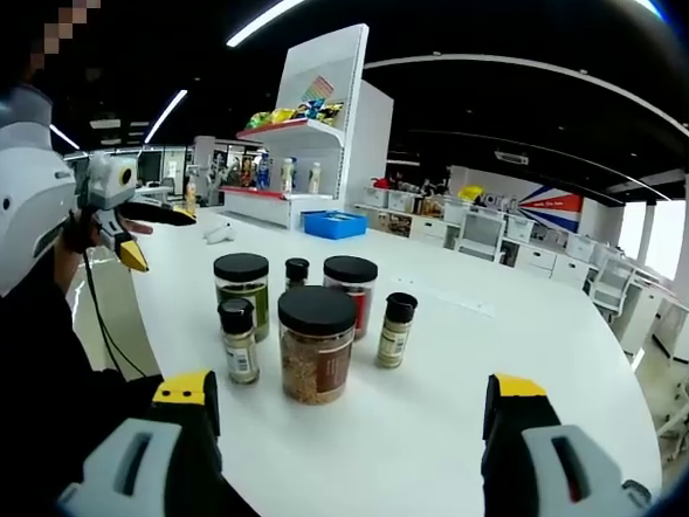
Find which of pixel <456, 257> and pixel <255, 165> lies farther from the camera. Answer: pixel <255, 165>
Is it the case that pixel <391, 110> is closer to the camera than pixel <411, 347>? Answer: no
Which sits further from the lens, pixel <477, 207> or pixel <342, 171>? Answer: pixel <477, 207>
